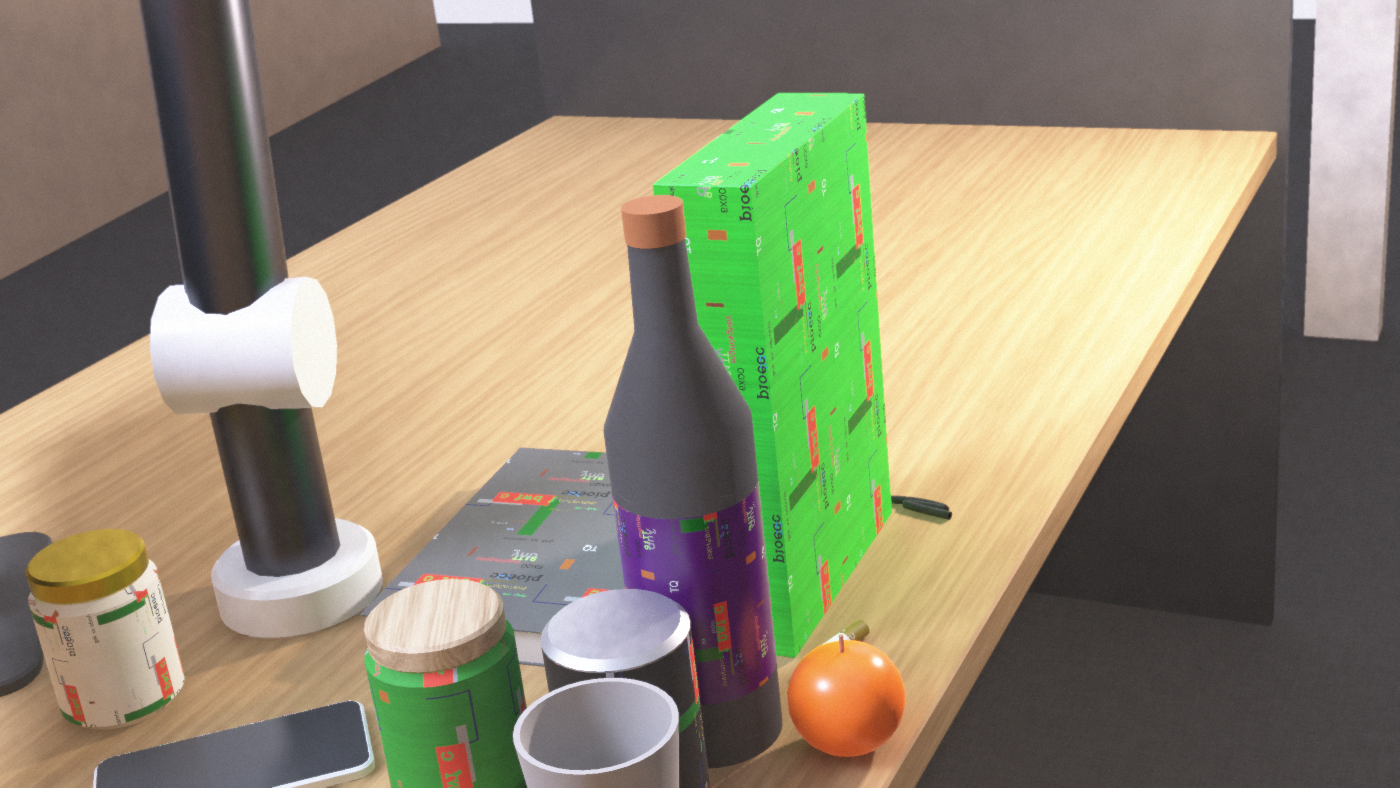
How far back from the lens is the jar at (104,629)?
Answer: 988 mm
For this image, is the camera closer to the point at (342,544) or not, when compared with the bottle at (692,489)?
Answer: no
what depth is the point at (779,752) at
Answer: 929 mm
